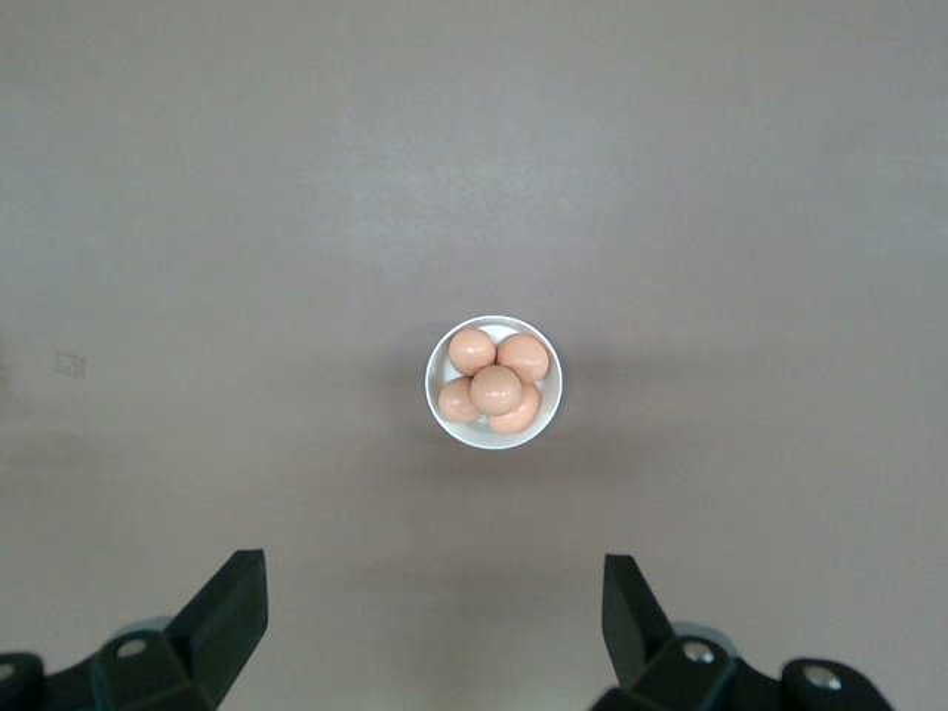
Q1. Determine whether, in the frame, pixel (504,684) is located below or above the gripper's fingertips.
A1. Pixel (504,684) appears below the gripper's fingertips in the frame.

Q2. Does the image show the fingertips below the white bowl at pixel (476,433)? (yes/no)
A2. Yes.

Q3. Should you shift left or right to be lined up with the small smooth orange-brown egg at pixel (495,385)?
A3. Pretty sure it's right.

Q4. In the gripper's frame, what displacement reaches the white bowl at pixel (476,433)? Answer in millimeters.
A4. Go 13 millimetres to the right, 48 millimetres down and 347 millimetres forward.

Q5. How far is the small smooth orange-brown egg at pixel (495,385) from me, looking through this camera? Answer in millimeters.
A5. 465 millimetres, roughly.

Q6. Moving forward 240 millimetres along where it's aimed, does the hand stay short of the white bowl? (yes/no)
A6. Yes

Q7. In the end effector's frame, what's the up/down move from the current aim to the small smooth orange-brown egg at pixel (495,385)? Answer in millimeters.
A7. I'd say 2 millimetres up.

